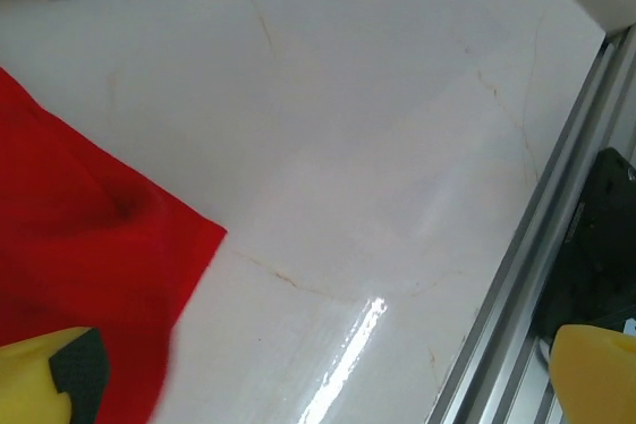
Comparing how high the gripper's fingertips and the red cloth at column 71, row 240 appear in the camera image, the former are lower.
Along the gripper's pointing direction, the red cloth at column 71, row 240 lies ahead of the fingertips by 103 mm.
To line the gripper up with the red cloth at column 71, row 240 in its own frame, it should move 117 mm to the left and 40 mm down.
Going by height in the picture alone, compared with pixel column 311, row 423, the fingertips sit higher.
